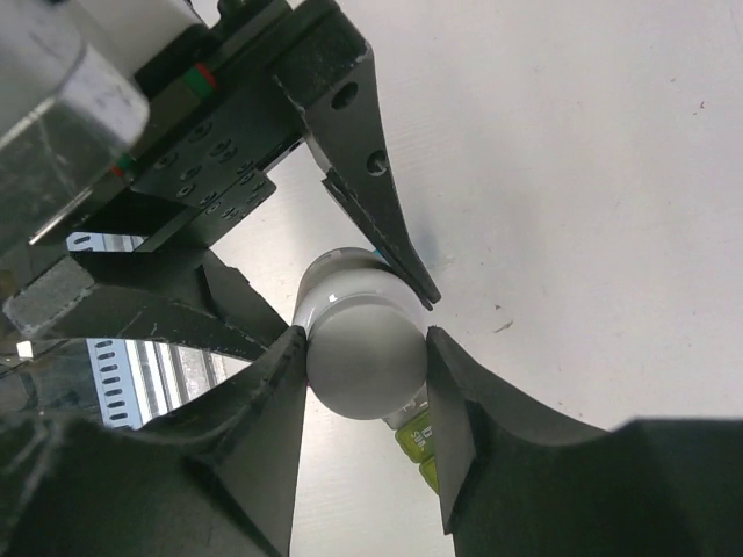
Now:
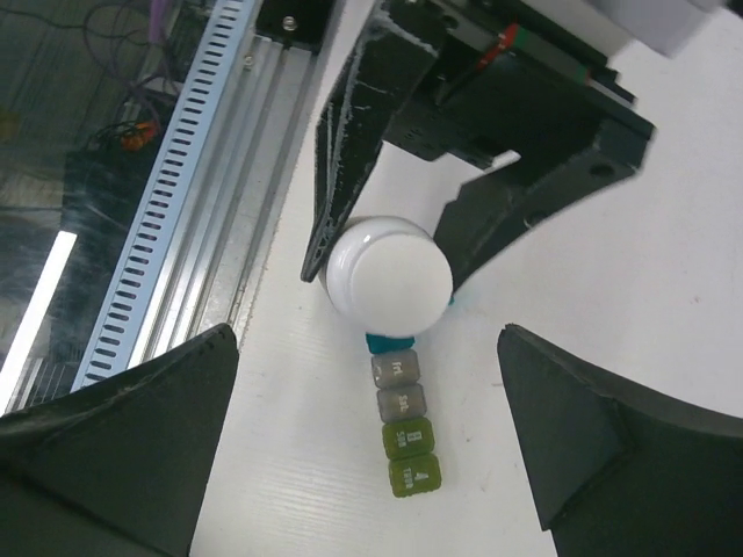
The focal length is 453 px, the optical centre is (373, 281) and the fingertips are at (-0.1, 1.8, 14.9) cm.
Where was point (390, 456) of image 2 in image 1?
[416, 460]
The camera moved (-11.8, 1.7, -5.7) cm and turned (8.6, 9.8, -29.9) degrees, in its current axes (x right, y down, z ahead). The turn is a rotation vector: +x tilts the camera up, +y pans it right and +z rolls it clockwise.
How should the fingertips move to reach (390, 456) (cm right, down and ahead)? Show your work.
Same point in image 1: (416, 460)
Lens distortion: small
With the camera's turn undone = (416, 460) rotated by (-8.6, -9.8, 29.9) degrees = (220, 522)
Disparity in x = 220 - 390 = -170 px
Pixels from centre = 220 - 373 = -153 px
Depth = (focal length * move right - pixels from centre * move ahead) / disparity = (453 * (-11.8) - (-153) * (-5.7)) / (-170) = (-5345.4 - 872.1) / (-170) = -6217.5 / (-170) = 36.6 cm
Right of the camera = (x - centre x) * depth / focal length = (390 - 373) * 36.6 / 453 = 1.4 cm
Down from the camera = (y - centre y) * depth / focal length = (456 - 281) * 36.6 / 453 = 14.1 cm
Offset = (right, down, depth) - fingertips = (1.4, 14.1, 36.6) - (-0.1, 1.8, 14.9) = (1.5, 12.3, 21.7) cm
Between the fingers? no
